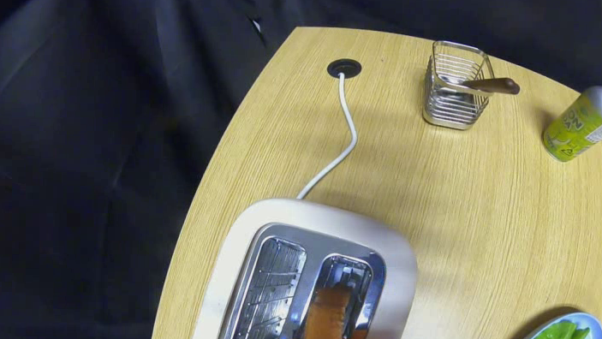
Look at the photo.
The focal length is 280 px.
- how far away is the point at (551,189) from the camera in this shot
In mm, please. Answer in JSON.
- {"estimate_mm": 283}
- Find the depth of the point at (381,151). In mm, please. Answer in JSON.
- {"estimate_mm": 372}
- Say the depth of the point at (245,227). In mm, please. Answer in JSON.
- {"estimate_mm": 193}
